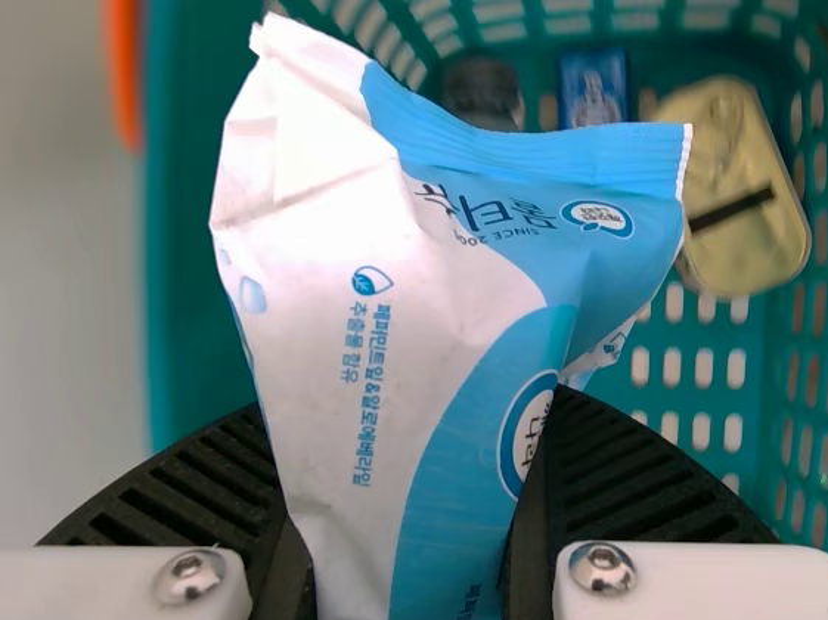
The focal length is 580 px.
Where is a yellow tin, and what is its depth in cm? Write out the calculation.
Position in the image: (732, 186)
Edge pixels: (688, 86), (757, 292)
Size in the image = √((757 - 688)² + (292 - 86)²) = 217 px
Real size ≈ 10.4 cm
Distance = focal length · real size / size in the image = 580 · 10.4 / 217 = 27.8 cm
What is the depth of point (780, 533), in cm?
30.2
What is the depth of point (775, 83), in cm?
29.2
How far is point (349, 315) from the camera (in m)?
0.081
